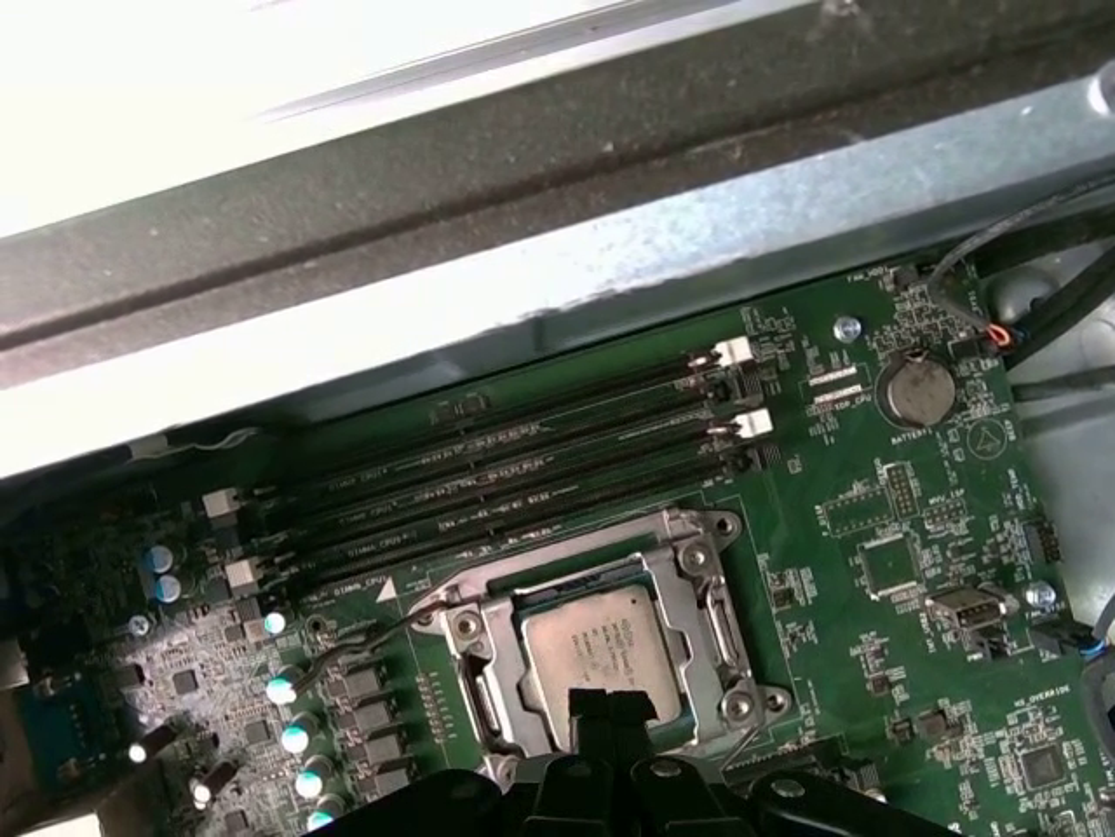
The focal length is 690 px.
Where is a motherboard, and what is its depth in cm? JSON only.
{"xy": [760, 515], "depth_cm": 20.7}
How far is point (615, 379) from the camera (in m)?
0.204
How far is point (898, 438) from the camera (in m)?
0.208
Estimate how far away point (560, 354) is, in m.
0.204
